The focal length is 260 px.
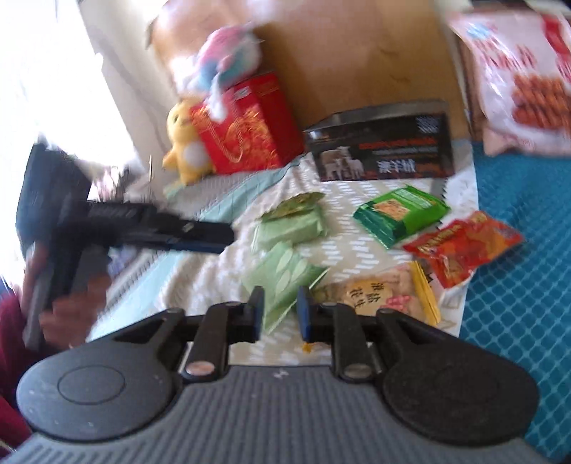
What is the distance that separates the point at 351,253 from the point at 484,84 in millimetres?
324

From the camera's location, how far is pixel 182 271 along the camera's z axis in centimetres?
31.8

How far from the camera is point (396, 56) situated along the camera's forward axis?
1.187 feet

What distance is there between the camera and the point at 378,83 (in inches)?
16.62

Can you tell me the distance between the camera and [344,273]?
0.743 feet

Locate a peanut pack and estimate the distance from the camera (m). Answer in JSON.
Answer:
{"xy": [374, 297], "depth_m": 0.168}

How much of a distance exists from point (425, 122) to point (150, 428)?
0.345m

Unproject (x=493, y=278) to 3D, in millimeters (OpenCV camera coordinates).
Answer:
(161, 37, 147)

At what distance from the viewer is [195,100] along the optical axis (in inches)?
26.29

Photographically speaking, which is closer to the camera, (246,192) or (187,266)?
(187,266)

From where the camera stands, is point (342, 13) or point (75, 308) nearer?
point (75, 308)

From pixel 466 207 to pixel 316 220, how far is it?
159 mm

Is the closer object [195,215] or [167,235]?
[167,235]

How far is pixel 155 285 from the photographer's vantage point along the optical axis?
1.129 ft

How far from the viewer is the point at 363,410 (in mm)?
42

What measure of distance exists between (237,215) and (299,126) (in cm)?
29.5

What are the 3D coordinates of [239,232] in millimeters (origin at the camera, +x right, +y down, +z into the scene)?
(-54, 6, 369)

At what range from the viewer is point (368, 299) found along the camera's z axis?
16.8 cm
